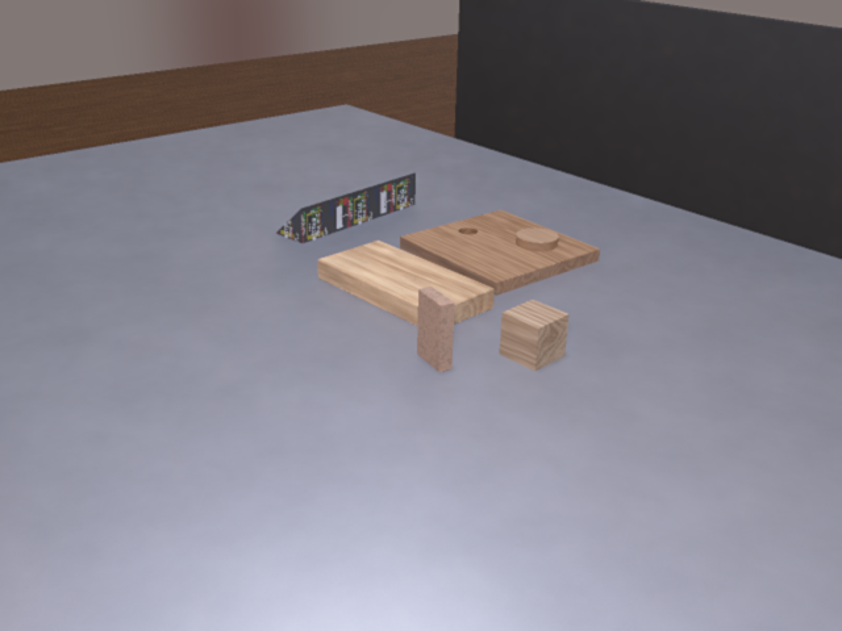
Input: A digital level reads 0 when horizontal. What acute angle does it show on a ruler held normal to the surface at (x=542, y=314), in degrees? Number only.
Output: 90
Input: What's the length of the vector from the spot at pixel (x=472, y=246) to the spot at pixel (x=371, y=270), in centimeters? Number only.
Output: 11
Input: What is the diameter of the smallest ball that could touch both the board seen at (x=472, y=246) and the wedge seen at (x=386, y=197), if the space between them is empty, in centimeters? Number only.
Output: 7
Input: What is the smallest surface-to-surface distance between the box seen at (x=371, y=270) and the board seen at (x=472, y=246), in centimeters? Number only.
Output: 2
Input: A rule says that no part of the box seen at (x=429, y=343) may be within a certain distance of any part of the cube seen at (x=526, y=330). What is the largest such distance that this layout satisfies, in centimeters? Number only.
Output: 4
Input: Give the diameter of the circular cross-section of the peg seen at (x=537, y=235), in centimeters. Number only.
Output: 4
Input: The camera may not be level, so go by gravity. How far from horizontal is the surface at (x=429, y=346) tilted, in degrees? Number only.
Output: 90
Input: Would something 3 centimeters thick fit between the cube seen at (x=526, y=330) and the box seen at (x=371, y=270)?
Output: Yes.
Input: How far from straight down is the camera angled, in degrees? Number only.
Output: 64
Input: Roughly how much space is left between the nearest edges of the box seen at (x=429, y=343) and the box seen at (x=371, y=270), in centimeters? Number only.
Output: 3
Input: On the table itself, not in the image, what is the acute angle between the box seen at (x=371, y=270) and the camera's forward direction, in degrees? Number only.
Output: 44
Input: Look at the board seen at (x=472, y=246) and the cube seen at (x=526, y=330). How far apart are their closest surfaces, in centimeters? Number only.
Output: 8
